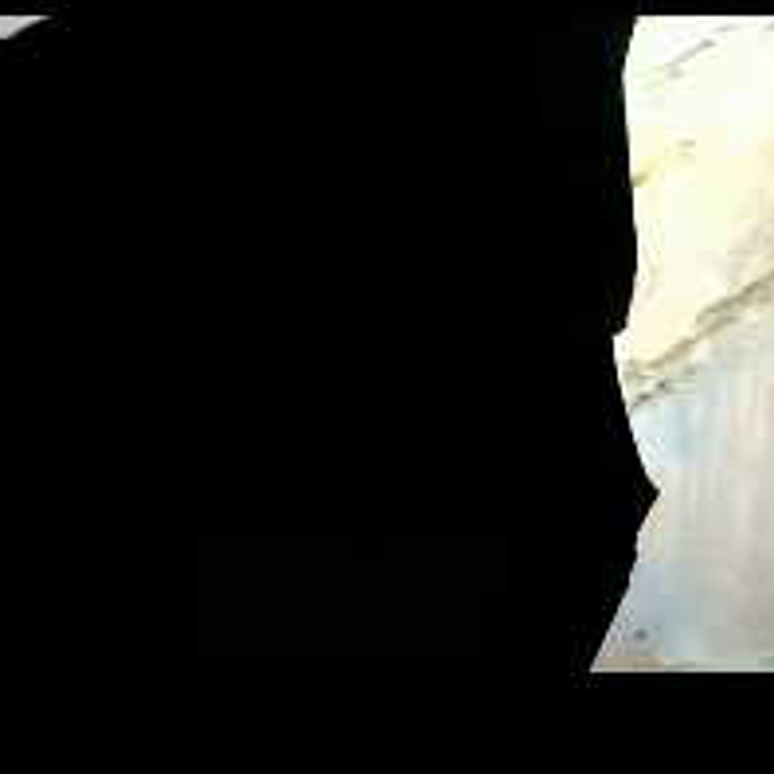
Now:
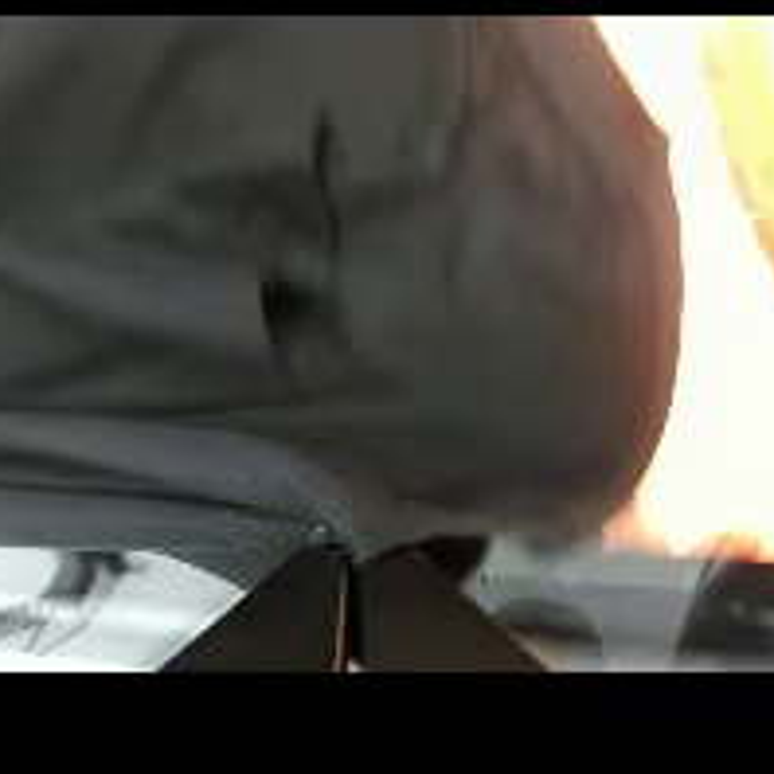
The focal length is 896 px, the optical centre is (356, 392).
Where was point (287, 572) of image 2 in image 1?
on the gripper
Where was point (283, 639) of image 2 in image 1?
on the gripper
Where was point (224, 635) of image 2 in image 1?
on the gripper
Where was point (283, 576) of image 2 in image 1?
on the gripper
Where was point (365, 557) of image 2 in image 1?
on the gripper
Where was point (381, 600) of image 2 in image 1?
on the gripper
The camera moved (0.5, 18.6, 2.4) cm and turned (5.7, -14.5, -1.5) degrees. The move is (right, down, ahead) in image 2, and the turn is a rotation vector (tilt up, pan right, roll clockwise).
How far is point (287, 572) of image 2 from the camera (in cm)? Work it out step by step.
Same point in image 1: it moves with the camera, so can't triangulate
Depth by eye ≈ 15.9 cm
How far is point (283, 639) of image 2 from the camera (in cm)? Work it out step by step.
Same point in image 1: it moves with the camera, so can't triangulate
Depth by eye ≈ 13.3 cm
